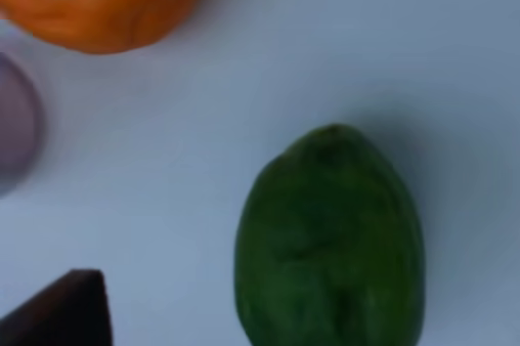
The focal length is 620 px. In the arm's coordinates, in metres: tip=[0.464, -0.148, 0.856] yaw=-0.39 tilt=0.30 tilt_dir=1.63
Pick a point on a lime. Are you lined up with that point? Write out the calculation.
Lime: pixel (330, 253)
Going straight down, the gripper lands at: (359, 211)
Gap right in the image ≈ -0.008 m
Gap up in the image ≈ -0.011 m
Image right, in the arm's axes = (cos(yaw), sin(yaw)) = (cos(-0.39), sin(-0.39)) = (0.925, -0.380)
Image up, in the arm's axes = (-sin(yaw), cos(yaw)) = (0.380, 0.925)
Move = gap right × image right + gap up × image up = -0.008 × (0.925, -0.380) + (-0.011) × (0.380, 0.925) = (-0.012, -0.007) m
New position = tip + move = (0.464, -0.148) + (-0.012, -0.007) = (0.452, -0.155) m
Distance to move = √((-0.012)² + (-0.007)²) = 0.014 m
Lined up (within 0.02 m)? 0.014 < 0.02, so yes
